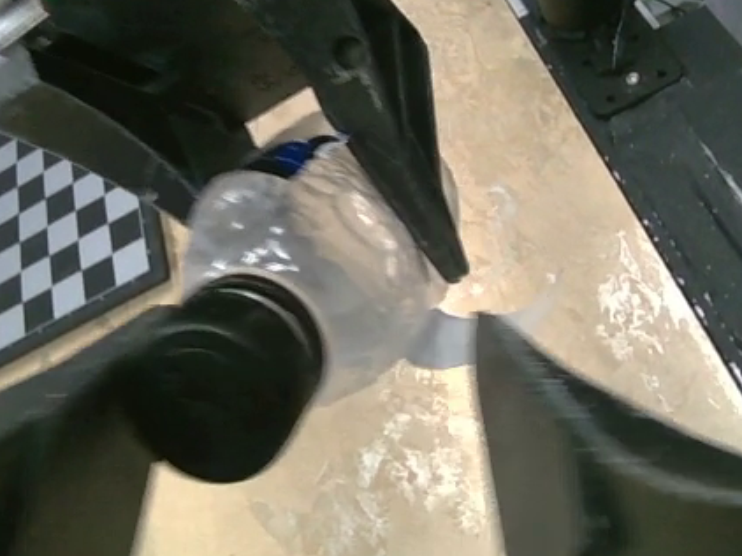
For my lab report, what is the width of the black cap seen at (222, 387)? A rough figure will do. Say it as you would aloud. twenty-six millimetres
Say the depth of the black cap seen at (222, 387). A rough figure will do. Say it as you would aloud. one hundred seven millimetres
Distance of the black cap seen at (222, 387) relative to the black-and-white checkerboard seen at (27, 247)? A rough figure will do. Say it as you would aloud. six hundred fifty-five millimetres
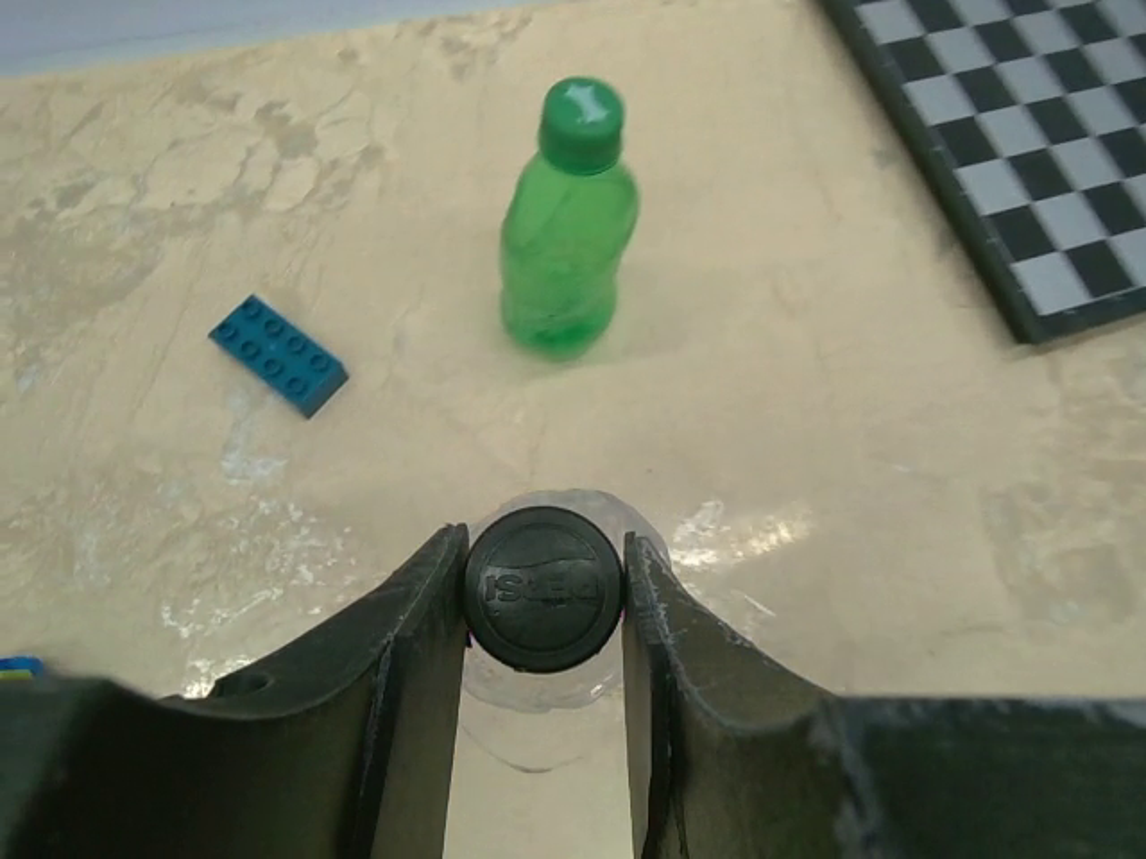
For my lab report, what is the width of the green cap seen at (582, 115)? A rough figure will do. Say it as you would aloud. twenty-nine millimetres
Say the depth of the green bottle. A rough figure will do. Say it as you would aloud. two hundred seventy-five millimetres
Distance of the green cap seen at (582, 115) relative to the black cap seen at (543, 591)? A rough figure will do. Say it as you would aloud. one hundred eighty-two millimetres
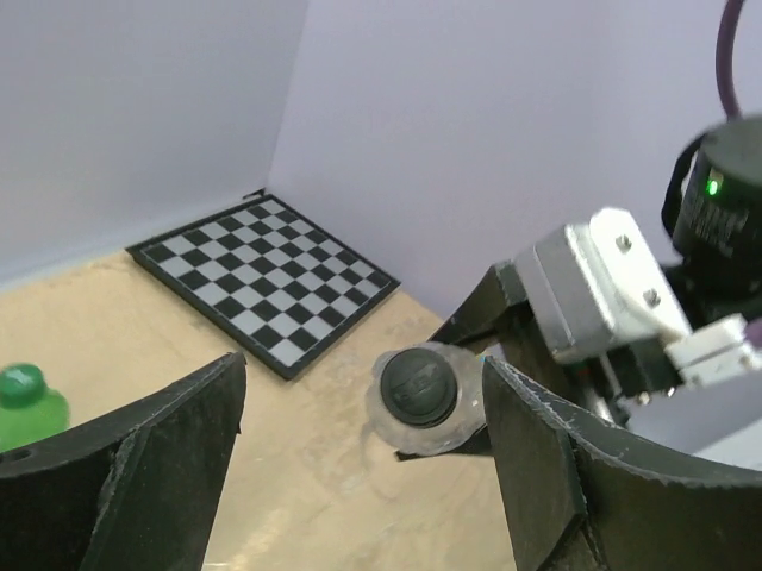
Say the depth of the green bottle. A rough figure will do. Say it as you would aloud. three hundred fifty-three millimetres
Distance of the green cap seen at (22, 381) relative to the black cap seen at (419, 383)? A rough figure will do. Say it as you would aloud. three hundred thirty-two millimetres
